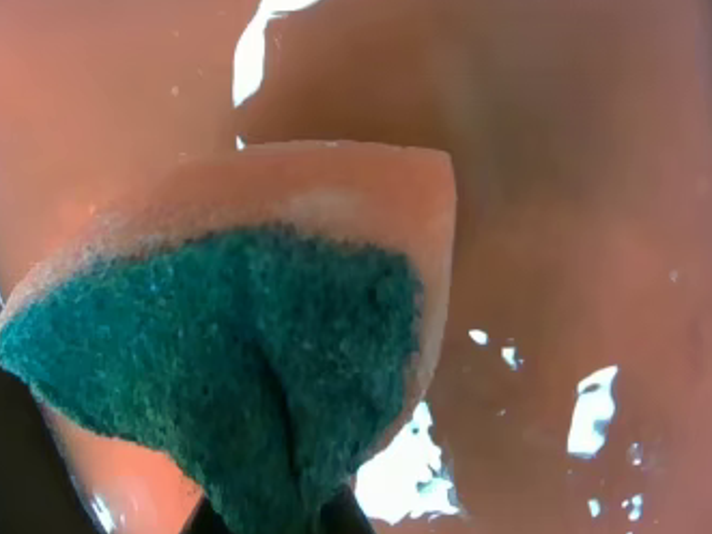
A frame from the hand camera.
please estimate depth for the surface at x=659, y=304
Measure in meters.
approx. 0.163 meters
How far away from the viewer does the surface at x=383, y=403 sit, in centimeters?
approx. 7.9 centimeters
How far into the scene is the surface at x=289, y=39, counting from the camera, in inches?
approx. 5.6 inches
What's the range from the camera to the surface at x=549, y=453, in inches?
approx. 6.9 inches
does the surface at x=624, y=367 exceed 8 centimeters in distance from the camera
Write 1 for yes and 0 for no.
1
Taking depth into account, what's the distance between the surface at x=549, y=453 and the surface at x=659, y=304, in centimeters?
approx. 4.4 centimeters
